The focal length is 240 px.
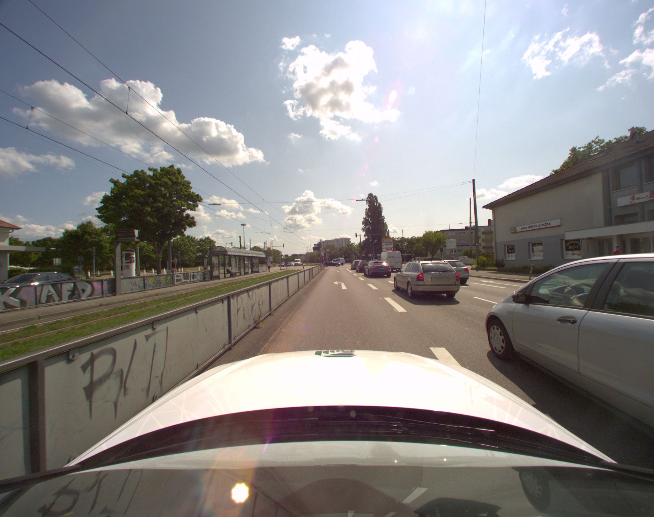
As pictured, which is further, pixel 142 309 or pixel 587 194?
pixel 587 194

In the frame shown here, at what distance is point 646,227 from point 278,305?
17.5 m

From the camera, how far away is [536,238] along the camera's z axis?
20573 mm

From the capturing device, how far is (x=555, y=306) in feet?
8.63

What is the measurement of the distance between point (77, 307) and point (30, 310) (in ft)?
4.86

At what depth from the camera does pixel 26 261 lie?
41.3 meters

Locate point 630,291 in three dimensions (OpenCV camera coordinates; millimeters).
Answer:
(2481, 282, 2033)

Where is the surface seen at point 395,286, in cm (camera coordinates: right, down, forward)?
(321, 147, 1229)

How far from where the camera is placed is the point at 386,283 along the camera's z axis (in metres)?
15.1

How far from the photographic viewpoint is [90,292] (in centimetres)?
1130

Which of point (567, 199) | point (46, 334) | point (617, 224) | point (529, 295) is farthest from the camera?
point (567, 199)

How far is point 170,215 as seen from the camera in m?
27.3

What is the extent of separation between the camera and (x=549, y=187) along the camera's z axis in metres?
19.1

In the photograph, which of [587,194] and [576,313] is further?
[587,194]

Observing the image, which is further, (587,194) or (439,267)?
(587,194)

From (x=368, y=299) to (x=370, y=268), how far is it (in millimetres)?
12078

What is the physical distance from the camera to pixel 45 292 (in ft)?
31.3

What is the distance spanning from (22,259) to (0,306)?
2050 inches

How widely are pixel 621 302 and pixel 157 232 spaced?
3563cm

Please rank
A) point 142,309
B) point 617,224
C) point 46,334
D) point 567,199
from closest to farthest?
1. point 46,334
2. point 142,309
3. point 617,224
4. point 567,199

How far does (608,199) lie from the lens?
15.1 metres

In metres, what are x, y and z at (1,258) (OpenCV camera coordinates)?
(-28.09, 0.12, 20.80)

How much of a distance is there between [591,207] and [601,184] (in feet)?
4.93
